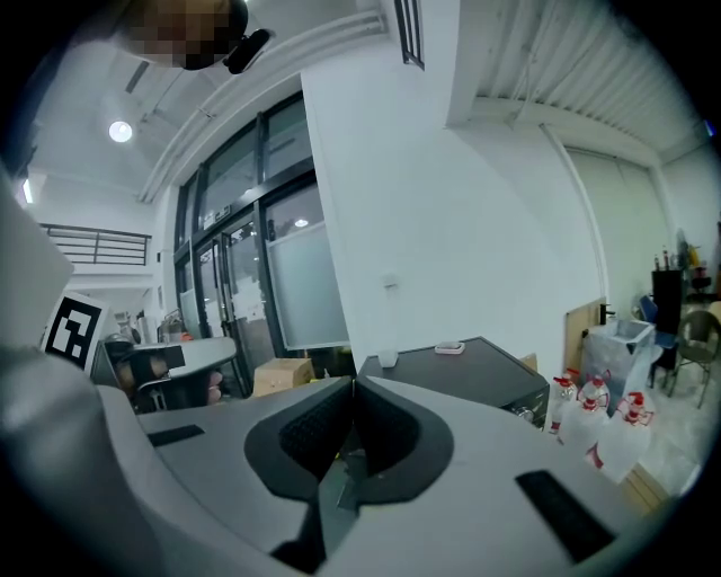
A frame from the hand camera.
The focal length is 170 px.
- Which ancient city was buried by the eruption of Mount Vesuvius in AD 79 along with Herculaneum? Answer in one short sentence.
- Pompeii was buried along with Herculaneum.
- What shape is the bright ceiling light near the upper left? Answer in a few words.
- Round, like a disc
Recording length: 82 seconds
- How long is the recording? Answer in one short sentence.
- The recording is 82 seconds long.
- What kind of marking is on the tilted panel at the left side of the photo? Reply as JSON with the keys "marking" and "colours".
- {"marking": "blocky square marker", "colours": ["black", "white"]}
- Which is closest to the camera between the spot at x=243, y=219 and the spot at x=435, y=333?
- The spot at x=435, y=333
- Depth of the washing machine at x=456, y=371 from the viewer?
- 50 cm
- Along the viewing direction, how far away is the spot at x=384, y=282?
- 114 cm
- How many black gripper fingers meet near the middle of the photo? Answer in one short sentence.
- There are two black gripper fingers.
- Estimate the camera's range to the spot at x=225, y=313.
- 196 cm
